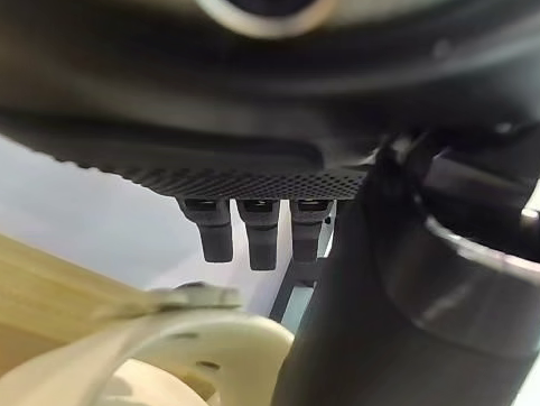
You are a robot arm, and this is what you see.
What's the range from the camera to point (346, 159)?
6.6 cm
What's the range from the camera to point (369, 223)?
6.0 cm
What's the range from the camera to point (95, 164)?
6.9 cm
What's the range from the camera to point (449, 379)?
5.6 cm
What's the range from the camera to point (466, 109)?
5.2 cm
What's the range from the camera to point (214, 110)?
5.8 cm
